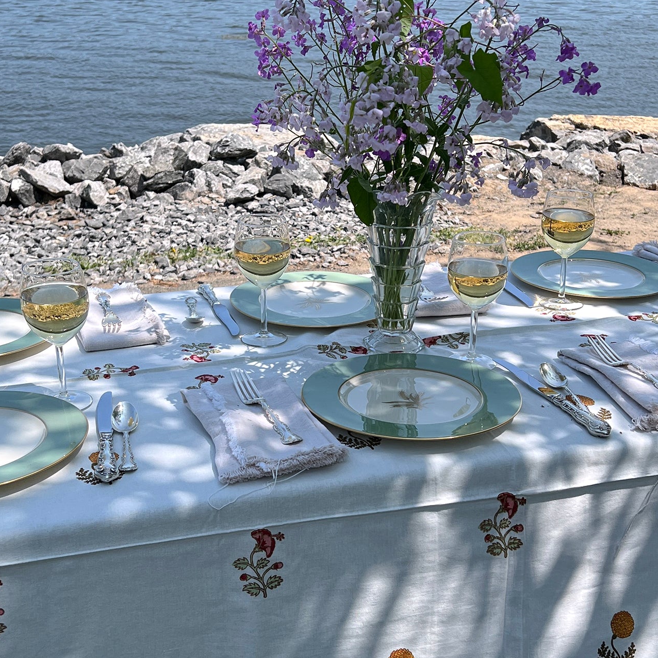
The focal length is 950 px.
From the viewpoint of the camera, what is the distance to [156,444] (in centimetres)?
170

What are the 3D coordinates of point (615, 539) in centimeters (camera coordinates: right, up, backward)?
(53, -39, -176)

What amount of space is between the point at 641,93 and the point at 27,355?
16902mm

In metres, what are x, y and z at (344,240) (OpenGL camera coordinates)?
(0.11, 0.63, -6.71)

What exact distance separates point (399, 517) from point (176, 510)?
382 mm

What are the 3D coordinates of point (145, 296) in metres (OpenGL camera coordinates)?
(-0.48, 0.08, -2.45)

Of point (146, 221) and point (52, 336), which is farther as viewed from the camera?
point (146, 221)

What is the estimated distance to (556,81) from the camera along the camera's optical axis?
6.47 ft

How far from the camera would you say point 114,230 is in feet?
22.7

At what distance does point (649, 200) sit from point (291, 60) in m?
6.71

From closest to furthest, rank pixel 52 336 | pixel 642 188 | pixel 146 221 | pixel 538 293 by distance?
pixel 52 336
pixel 538 293
pixel 146 221
pixel 642 188

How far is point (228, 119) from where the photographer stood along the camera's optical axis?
1451 centimetres

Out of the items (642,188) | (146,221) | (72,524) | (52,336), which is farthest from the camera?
(642,188)

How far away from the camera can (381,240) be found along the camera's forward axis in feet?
6.70

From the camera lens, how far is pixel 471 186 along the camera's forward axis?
6.51ft

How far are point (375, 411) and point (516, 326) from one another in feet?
2.16

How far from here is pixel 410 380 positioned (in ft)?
6.21

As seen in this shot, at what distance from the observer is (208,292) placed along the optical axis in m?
2.47

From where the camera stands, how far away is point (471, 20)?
6.28 ft

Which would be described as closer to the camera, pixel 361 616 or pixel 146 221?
pixel 361 616

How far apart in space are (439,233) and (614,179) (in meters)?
2.54

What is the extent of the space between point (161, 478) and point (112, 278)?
456 centimetres

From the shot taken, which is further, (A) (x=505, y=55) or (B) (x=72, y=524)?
(A) (x=505, y=55)
